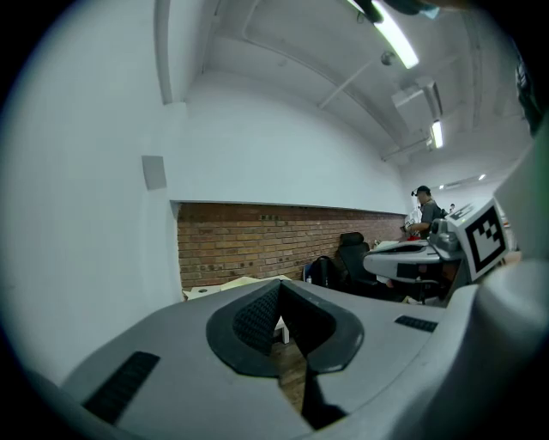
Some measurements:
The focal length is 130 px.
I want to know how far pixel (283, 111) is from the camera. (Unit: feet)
about 4.3ft
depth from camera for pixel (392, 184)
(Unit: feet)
about 8.5ft
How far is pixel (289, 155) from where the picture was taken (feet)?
about 4.1ft
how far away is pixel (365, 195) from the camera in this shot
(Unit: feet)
about 5.9ft
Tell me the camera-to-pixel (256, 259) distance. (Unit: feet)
about 3.7ft
